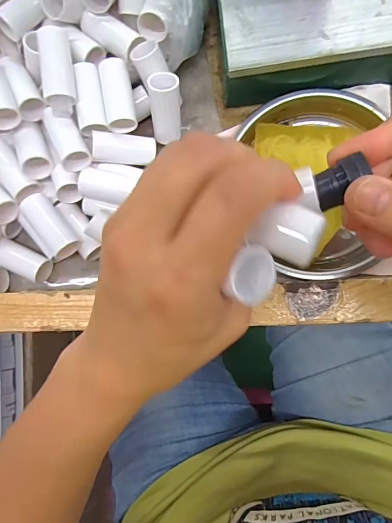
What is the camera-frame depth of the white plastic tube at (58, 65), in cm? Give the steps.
Edges: (54, 26), (61, 101)
True span across the view: about 5.1 cm
Apparent span = sqrt((61 - 54)^2 + (101 - 26)^2) = 75 px
Focal length: about 370 px
Depth = focal length * true span / apparent span = 370 * 5.1 / 75 = 25.2 cm
